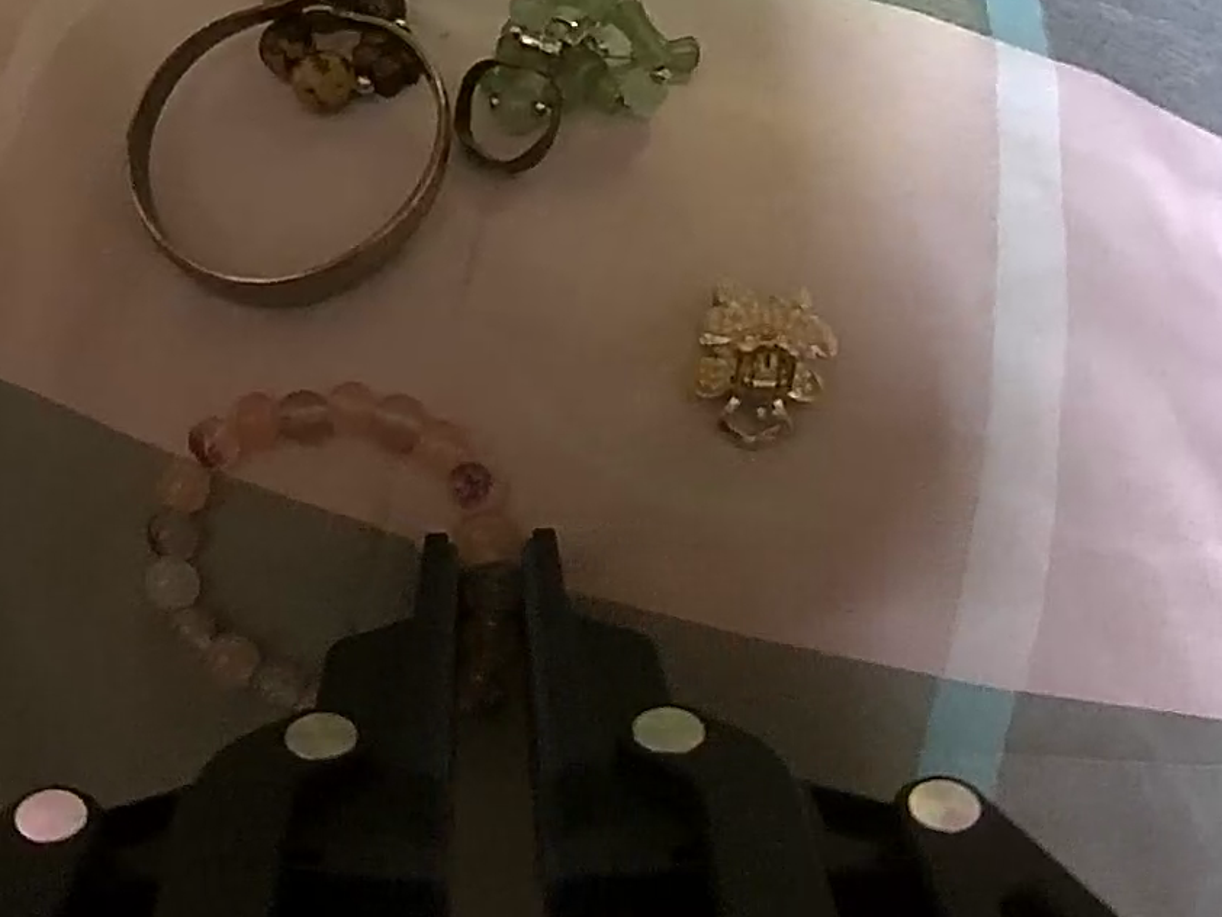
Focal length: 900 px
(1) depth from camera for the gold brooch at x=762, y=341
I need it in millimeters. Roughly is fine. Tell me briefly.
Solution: Seen from the camera, the gold brooch at x=762, y=341 lies at a depth of 127 mm.
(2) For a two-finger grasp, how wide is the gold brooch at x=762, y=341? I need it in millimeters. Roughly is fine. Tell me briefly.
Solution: The physical width of the gold brooch at x=762, y=341 comes out to 19 mm.
